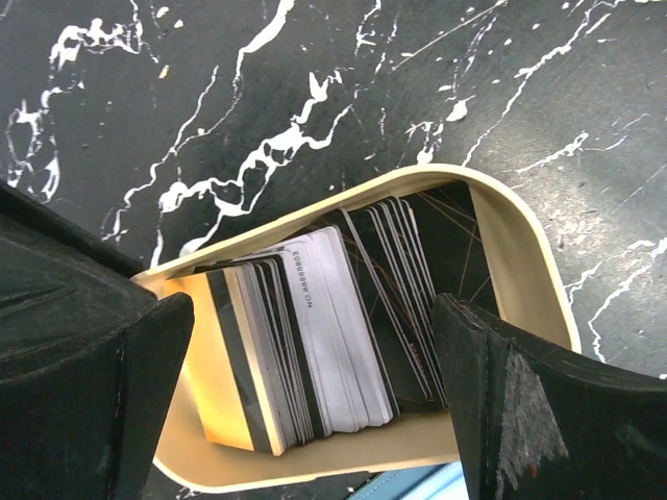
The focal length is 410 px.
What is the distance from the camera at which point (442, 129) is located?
0.169m

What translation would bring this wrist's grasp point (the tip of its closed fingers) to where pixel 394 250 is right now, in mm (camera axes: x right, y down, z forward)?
(31, -18, 9)

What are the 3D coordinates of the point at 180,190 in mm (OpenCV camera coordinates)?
(-80, -33, 213)

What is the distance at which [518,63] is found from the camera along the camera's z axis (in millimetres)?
157

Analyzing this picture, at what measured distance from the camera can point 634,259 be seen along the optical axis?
0.503 ft

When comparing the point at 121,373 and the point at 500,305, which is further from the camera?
the point at 500,305

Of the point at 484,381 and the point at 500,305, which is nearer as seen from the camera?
the point at 484,381

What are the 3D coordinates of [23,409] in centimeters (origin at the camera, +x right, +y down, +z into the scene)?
(-4.8, 2.4, 6.3)

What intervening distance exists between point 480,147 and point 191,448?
0.622 feet

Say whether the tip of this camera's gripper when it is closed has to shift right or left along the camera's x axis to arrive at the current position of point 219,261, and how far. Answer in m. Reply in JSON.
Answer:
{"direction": "left", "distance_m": 0.043}

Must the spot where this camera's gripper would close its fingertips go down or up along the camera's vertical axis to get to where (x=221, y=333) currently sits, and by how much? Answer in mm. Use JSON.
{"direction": "down", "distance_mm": 19}

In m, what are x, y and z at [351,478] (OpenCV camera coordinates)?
(0.009, 0.113, 0.205)

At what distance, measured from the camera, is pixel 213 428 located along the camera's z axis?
0.656 ft

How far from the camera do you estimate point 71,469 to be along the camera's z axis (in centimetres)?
7.5

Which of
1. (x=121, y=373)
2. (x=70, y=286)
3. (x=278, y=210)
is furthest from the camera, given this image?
(x=278, y=210)

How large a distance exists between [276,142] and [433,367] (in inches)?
4.79

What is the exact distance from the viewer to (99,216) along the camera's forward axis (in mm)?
234

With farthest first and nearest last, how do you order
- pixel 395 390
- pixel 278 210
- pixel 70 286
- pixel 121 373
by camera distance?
pixel 278 210
pixel 395 390
pixel 70 286
pixel 121 373

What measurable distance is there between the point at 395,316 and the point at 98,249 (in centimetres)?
12.8

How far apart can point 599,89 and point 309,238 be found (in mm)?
123

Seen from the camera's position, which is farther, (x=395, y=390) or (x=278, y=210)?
(x=278, y=210)

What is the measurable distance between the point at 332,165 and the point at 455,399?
0.365 feet

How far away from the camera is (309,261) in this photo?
0.170m

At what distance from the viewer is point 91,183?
0.763ft

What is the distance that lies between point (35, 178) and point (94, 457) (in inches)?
8.95

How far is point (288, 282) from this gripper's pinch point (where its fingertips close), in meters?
0.028

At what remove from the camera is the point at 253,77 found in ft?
0.630
